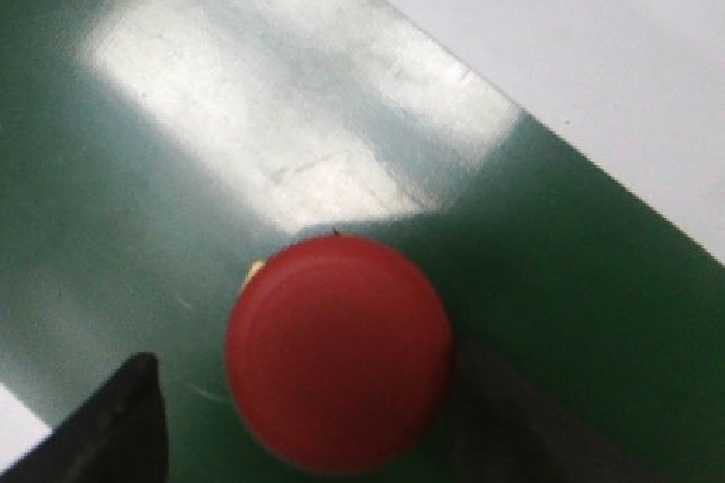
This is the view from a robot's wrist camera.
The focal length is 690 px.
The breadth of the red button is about 1.6 in.
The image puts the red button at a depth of 4.9 in.
